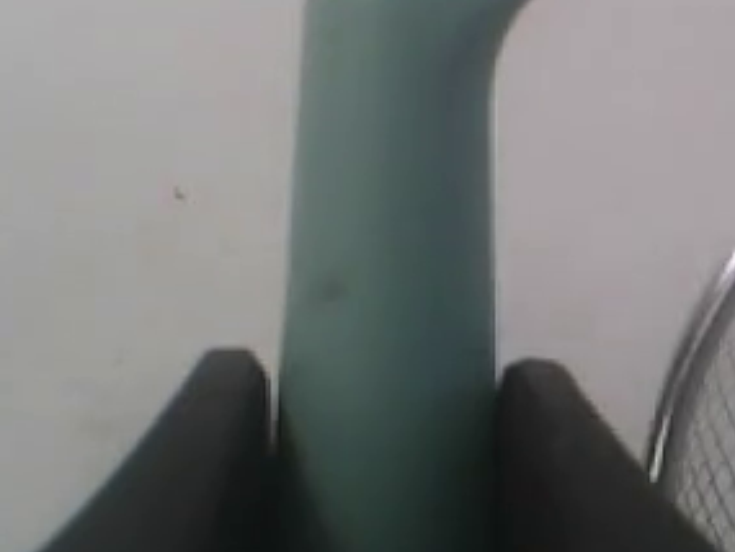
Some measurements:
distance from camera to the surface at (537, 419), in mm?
105 millimetres.

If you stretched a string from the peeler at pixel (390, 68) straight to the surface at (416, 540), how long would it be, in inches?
1.6 inches.

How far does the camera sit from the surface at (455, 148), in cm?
11.1 centimetres.

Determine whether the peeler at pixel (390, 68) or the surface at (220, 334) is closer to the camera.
The peeler at pixel (390, 68).

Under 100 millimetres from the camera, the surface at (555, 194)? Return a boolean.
False

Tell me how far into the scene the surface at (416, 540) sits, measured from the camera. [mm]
107 millimetres.

